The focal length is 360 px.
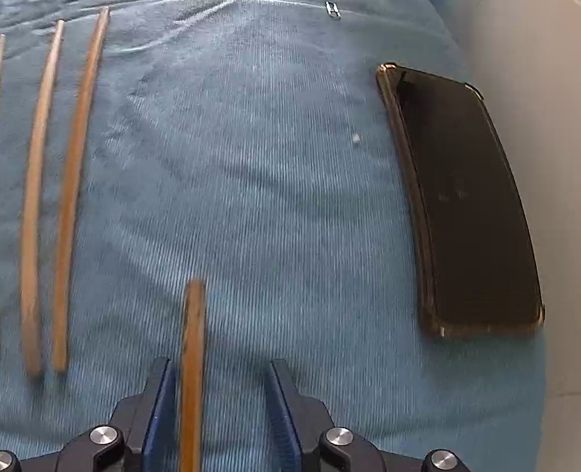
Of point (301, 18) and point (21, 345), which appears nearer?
point (21, 345)

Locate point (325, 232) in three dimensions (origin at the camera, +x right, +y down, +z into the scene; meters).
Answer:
(0.015, -0.001, 0.153)

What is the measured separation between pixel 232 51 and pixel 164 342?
6.64 inches

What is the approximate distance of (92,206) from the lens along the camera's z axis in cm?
13.8

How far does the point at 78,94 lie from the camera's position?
16.2 cm

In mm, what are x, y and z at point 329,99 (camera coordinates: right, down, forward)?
(24, -76, 188)

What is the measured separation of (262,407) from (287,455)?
0.04 meters

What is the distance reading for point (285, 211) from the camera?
0.15m

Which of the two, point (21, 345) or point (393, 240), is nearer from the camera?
point (21, 345)

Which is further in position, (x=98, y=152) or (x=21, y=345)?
(x=98, y=152)

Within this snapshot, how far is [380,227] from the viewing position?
0.524 ft

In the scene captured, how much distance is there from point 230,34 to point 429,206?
0.515ft

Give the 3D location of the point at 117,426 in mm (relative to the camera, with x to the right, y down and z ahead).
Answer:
(-42, 48, 72)

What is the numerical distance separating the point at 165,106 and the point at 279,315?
0.12 m

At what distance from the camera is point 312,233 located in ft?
0.50

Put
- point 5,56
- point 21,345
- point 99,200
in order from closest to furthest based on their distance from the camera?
point 21,345, point 99,200, point 5,56

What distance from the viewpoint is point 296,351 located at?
13.0cm

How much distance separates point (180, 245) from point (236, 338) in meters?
0.04

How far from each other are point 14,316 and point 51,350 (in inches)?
0.95

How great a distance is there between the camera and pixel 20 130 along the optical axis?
0.15 meters

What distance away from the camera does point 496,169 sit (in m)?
0.18

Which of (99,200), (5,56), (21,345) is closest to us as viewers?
(21,345)

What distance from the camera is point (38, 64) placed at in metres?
0.17
